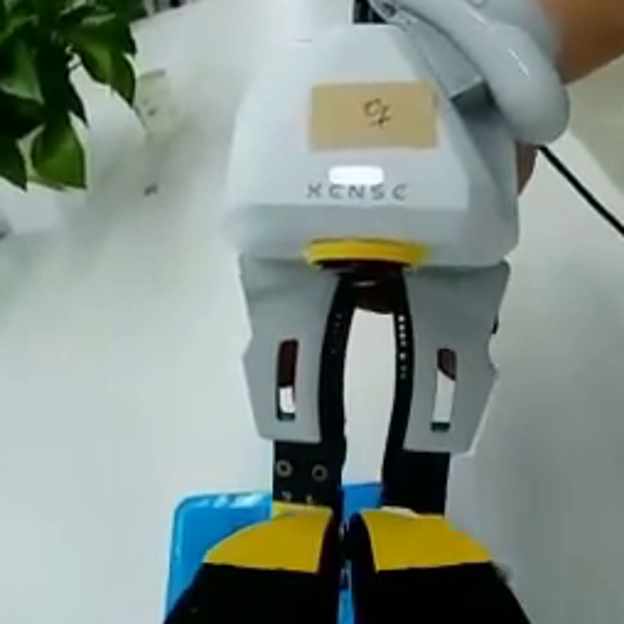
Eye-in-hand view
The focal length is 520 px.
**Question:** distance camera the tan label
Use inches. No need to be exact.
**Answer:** 4

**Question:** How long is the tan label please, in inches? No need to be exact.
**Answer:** 1

